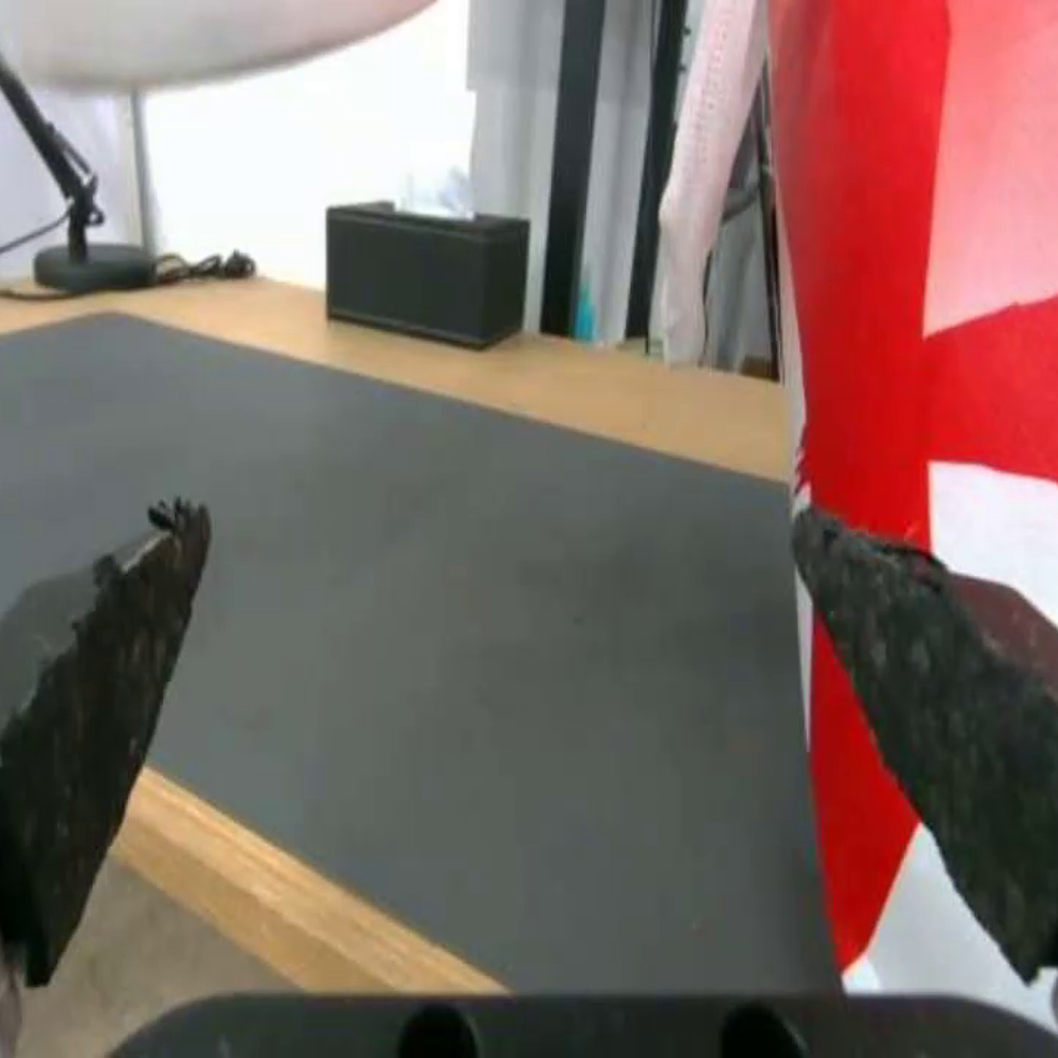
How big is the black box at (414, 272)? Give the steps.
Physical span ≈ 22.3 cm
Edges: (327, 262), (524, 286)
Apparent span = √((524 - 327)² + (286 - 262)²) = 198 px
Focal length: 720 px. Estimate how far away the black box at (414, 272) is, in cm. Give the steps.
Depth = focal length · physical span / apparent span = 720 · 22.3 / 198 = 81.1 cm
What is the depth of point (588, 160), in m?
0.919
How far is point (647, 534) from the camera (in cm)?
44.1
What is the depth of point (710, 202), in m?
0.216
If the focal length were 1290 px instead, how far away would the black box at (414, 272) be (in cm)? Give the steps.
Depth = focal length · physical span / apparent span = 1290 · 22.3 / 198 = 145.3 cm
